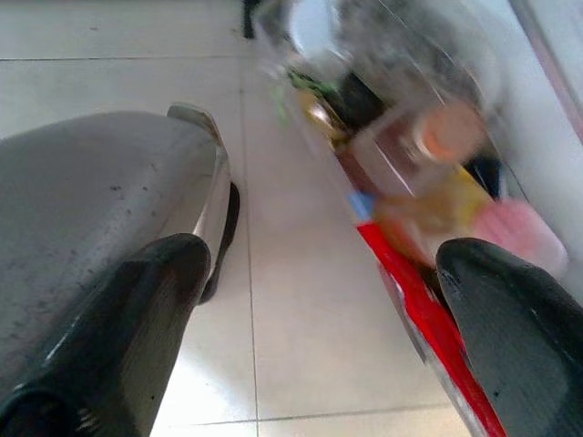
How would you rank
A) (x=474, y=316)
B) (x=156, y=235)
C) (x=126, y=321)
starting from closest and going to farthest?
1. (x=126, y=321)
2. (x=474, y=316)
3. (x=156, y=235)

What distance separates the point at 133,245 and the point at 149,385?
0.144 feet

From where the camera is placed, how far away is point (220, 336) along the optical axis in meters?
0.594

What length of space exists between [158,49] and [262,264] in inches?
14.98

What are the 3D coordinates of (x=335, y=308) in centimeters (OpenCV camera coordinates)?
(7.2, 15.2, 59.9)

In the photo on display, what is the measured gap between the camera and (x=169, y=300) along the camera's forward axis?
0.251 feet

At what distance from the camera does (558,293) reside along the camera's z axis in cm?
6.6

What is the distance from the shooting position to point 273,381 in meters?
0.601

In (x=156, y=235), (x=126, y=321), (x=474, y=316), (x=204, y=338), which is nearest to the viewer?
(x=126, y=321)

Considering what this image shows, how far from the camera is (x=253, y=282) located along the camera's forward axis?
1.951 ft

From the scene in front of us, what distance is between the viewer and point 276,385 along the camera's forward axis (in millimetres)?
601

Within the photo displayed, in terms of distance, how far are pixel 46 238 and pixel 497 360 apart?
0.107 m

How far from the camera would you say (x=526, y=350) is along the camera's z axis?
0.067m

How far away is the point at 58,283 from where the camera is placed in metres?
0.080

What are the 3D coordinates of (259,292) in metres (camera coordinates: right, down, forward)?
(-0.053, 0.126, 0.595)

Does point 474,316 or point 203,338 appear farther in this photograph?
point 203,338

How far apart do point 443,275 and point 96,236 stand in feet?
0.303

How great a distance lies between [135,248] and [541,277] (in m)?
0.097

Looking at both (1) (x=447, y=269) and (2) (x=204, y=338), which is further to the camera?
(2) (x=204, y=338)

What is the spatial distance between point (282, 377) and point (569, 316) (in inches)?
23.53

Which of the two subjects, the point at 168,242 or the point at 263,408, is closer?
the point at 168,242

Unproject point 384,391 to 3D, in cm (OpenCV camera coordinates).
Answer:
(15.3, 29.0, 59.9)

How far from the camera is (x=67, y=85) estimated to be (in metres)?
0.571
